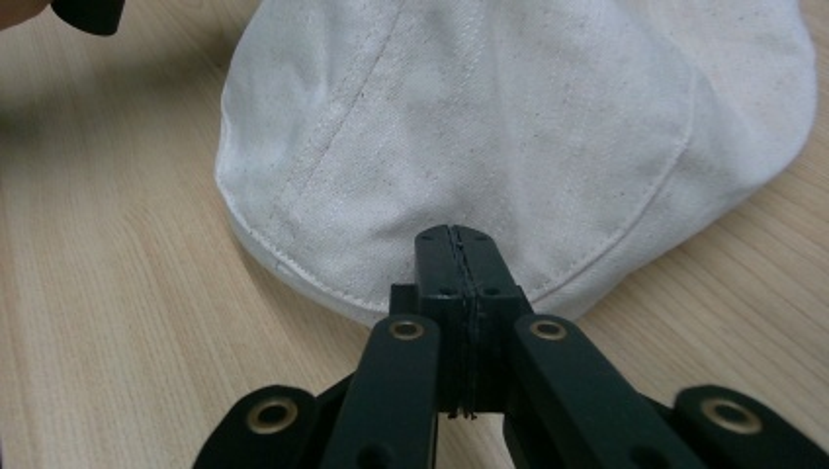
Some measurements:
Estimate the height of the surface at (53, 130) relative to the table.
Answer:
approx. 0.0 in
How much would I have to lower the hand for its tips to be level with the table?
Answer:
approx. 1.1 in
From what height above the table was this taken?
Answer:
approx. 5.0 in
